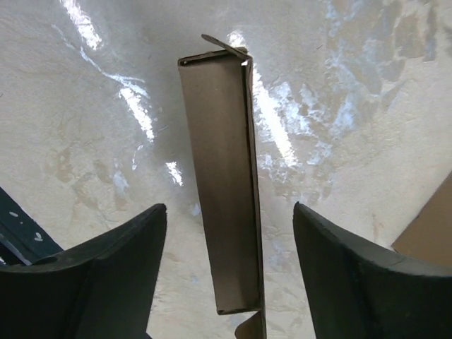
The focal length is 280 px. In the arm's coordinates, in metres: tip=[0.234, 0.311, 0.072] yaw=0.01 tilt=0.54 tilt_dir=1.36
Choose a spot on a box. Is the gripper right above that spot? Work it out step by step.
Box: at (215, 78)
Where the gripper would land: (228, 207)
Gap right in the picture ≈ -0.008 m
Gap up in the picture ≈ 0.066 m
Picture right, in the arm's axes = (cos(yaw), sin(yaw)) = (cos(0.01), sin(0.01)) = (1.000, 0.010)
Picture up, in the arm's axes = (-sin(yaw), cos(yaw)) = (-0.010, 1.000)
Move = gap right × picture right + gap up × picture up = -0.008 × (1.000, 0.010) + 0.066 × (-0.010, 1.000) = (-0.009, 0.066) m
Goal = tip + move = (0.234, 0.311) + (-0.009, 0.066) = (0.225, 0.377) m
Distance to move = √((-0.009)² + 0.066²) = 0.067 m
Lined up (within 0.02 m)? 0.067 ≥ 0.02, so no
